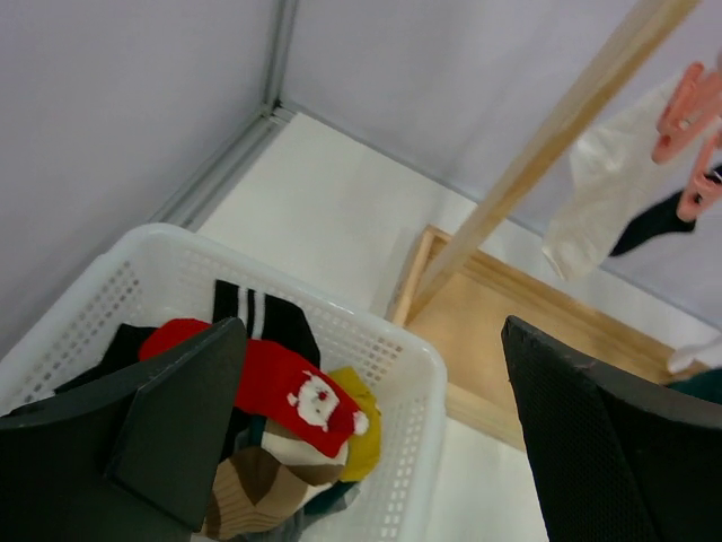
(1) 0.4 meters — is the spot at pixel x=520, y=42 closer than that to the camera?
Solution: No.
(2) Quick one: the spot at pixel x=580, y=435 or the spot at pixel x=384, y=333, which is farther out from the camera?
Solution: The spot at pixel x=384, y=333.
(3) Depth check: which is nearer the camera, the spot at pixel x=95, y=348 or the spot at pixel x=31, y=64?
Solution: The spot at pixel x=31, y=64.
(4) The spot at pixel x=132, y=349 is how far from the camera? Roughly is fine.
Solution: 0.43 meters.
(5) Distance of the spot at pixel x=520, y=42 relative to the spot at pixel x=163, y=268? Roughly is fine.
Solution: 0.55 meters.
